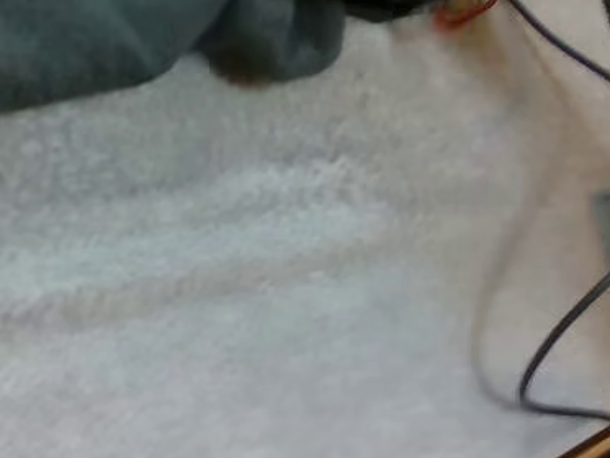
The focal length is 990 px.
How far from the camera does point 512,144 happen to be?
22.48 inches

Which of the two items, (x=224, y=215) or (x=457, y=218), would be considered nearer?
(x=224, y=215)

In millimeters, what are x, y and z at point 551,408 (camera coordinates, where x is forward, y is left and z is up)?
(535, -132, -96)

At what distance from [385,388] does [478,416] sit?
68 millimetres

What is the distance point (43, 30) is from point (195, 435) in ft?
0.515

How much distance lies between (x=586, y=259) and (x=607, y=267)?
0.023 m

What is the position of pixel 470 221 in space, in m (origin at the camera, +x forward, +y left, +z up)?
(0.526, -0.087, 0.004)

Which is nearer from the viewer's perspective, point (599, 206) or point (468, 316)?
point (468, 316)

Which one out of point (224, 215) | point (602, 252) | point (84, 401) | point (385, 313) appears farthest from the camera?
point (602, 252)

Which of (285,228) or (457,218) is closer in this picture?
(285,228)

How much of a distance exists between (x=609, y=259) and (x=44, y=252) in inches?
15.26

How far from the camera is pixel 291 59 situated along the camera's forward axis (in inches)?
17.14

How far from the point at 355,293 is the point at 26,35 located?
185 millimetres

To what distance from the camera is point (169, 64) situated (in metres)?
0.394

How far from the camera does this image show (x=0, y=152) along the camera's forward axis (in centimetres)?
34.4

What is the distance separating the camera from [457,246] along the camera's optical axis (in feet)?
1.682

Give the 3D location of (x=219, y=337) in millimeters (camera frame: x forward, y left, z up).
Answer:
(391, 34, -43)

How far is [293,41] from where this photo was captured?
432mm

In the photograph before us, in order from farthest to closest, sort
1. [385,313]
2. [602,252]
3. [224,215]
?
[602,252] → [385,313] → [224,215]

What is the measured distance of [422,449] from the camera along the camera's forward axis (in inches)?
18.02

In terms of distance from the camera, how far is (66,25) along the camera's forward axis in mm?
358

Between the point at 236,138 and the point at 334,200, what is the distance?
6.0 centimetres

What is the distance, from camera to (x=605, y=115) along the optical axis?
0.655 metres
